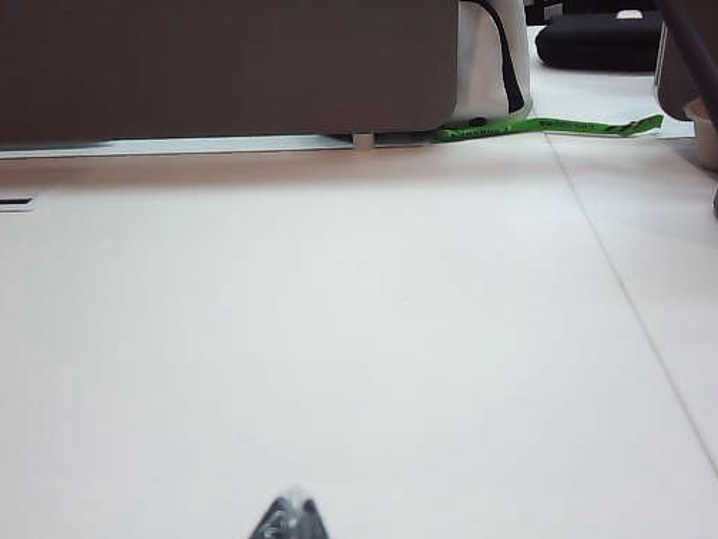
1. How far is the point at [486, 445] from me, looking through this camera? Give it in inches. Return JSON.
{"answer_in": 12.7}
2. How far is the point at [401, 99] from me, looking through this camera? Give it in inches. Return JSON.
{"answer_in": 27.4}
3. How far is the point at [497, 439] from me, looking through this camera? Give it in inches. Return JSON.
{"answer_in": 12.8}
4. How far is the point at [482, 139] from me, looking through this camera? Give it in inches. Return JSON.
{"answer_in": 28.9}
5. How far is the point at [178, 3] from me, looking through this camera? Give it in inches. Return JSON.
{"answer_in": 25.8}
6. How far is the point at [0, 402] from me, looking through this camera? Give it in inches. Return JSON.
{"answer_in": 14.7}
